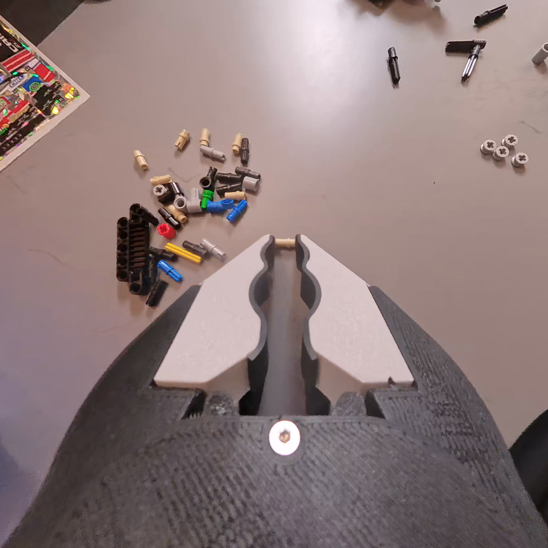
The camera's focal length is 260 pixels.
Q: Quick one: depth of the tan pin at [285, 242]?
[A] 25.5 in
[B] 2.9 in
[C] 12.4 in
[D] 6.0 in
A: D
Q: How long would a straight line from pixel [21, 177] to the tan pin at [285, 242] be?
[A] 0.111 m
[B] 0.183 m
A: B
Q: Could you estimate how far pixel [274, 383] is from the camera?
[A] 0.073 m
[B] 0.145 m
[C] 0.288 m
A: B
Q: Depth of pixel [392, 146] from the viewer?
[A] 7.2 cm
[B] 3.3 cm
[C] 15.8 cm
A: C
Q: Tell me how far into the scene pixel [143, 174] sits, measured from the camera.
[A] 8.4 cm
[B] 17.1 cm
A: B
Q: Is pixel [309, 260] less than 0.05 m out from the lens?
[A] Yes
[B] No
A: B
